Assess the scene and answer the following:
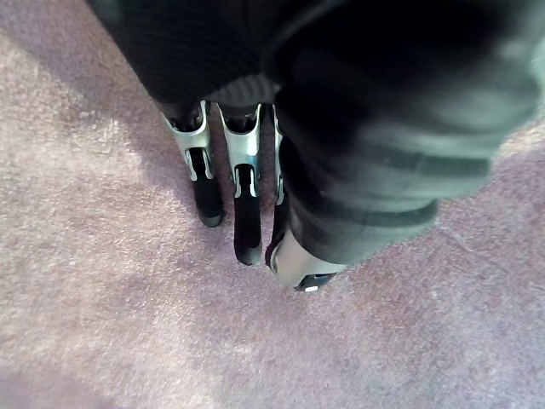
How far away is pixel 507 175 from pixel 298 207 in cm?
13.3

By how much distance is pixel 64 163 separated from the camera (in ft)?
0.48

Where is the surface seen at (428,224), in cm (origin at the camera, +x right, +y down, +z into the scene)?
(4.0, 0.3, 6.9)

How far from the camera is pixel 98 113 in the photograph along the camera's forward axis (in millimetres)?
138

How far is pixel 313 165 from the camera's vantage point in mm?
61

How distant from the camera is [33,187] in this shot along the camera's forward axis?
15.1 cm

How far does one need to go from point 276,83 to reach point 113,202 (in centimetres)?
13.5

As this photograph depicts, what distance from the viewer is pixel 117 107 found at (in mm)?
136

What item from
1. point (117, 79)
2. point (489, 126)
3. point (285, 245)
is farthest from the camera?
point (117, 79)

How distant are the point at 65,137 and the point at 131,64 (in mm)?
101

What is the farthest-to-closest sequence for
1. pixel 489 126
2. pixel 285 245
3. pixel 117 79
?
pixel 117 79
pixel 285 245
pixel 489 126

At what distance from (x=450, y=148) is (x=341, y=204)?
0.082 feet

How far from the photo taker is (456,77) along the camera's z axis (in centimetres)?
4.1

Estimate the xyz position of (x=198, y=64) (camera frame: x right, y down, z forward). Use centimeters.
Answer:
(-2.2, -4.1, 7.0)

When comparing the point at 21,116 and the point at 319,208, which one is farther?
the point at 21,116

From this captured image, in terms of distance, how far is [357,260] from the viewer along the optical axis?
79 mm

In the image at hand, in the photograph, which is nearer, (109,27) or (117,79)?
(109,27)

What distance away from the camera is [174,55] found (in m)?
0.07

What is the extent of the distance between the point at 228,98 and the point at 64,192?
0.13 metres

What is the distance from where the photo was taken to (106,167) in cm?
14.6

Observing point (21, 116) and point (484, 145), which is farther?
point (21, 116)

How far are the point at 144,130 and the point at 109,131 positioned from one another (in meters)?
0.02

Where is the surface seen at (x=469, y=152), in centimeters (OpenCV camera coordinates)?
(4.0, -1.3, 5.3)
